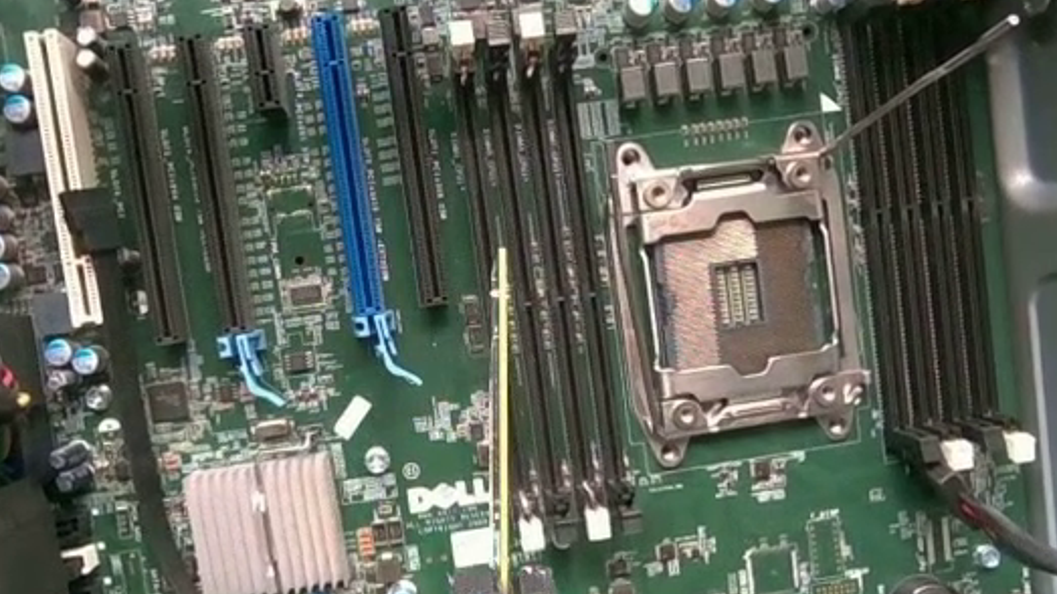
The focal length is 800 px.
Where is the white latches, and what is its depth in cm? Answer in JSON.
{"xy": [599, 524], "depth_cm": 23.7}
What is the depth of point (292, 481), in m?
0.243
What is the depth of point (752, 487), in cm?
25.7
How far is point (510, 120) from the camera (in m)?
0.244
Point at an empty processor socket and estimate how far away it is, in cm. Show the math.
Location: (730, 277)
Endpoints: (718, 163), (754, 425)
Apparent size = sqrt((754 - 718)^2 + (425 - 163)^2) = 264 px
Real size: about 8.3 cm
Distance from the camera = focal length * real size / apparent size = 800 * 8.3 / 264 = 25.2 cm
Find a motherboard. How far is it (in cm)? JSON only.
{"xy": [318, 277], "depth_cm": 24.7}
